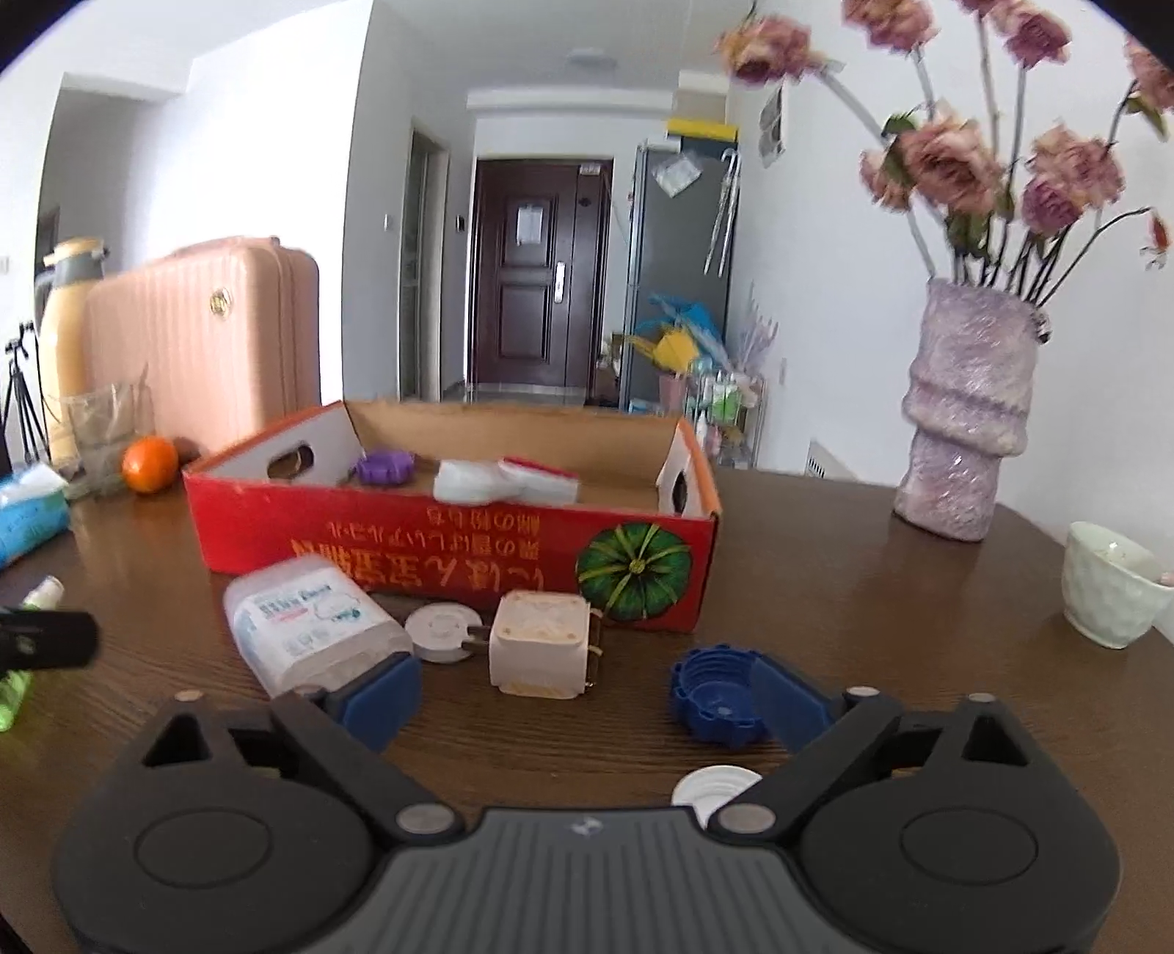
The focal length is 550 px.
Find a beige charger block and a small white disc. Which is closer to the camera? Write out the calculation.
Beige charger block: at (541, 644), depth ≈ 23.0 cm
Small white disc: at (442, 633), depth ≈ 26.5 cm
Depths: 23.0 < 26.5
Closer: beige charger block
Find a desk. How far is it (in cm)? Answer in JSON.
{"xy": [844, 588], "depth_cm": 35.5}
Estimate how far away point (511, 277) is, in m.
4.328
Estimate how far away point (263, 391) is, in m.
0.462
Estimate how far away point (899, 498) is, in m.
0.497
